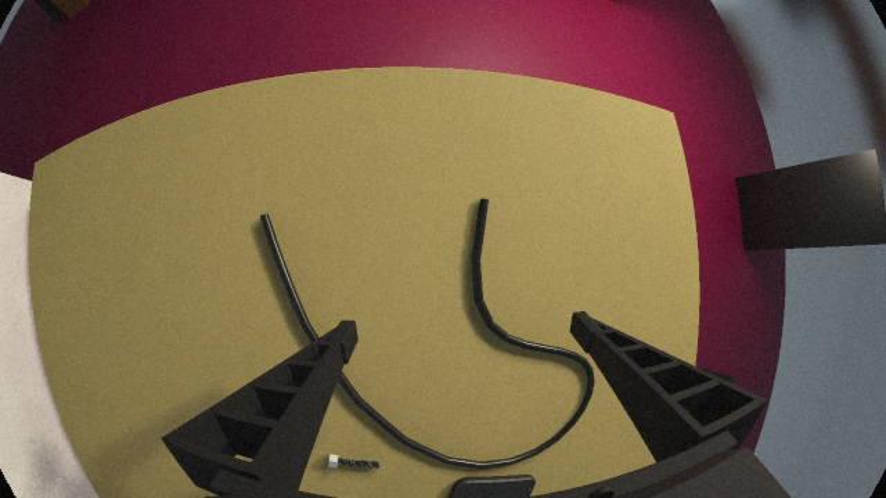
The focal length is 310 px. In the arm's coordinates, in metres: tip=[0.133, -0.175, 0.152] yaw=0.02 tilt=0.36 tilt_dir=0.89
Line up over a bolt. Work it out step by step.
Bolt: pixel (350, 462)
Spot straight below the gripper: (433, 306)
Offset right in the picture ~ -0.062 m
Offset up in the picture ~ -0.106 m
Picture right, in the arm's axes = (cos(yaw), sin(yaw)) = (cos(0.02), sin(0.02)) = (1.000, 0.020)
Picture up, in the arm's axes = (-sin(yaw), cos(yaw)) = (-0.020, 1.000)
Move = offset right * picture right + offset up * picture up = -0.062 * (1.000, 0.020) + (-0.106) * (-0.020, 1.000) = (-0.060, -0.107) m
Goal = tip + move = (0.133, -0.175) + (-0.060, -0.107) = (0.073, -0.282) m
Distance to move = sqrt((-0.060)**2 + (-0.107)**2) = 0.123 m
Lined up before moving (within 0.02 m)? 0.123 >= 0.02, so no
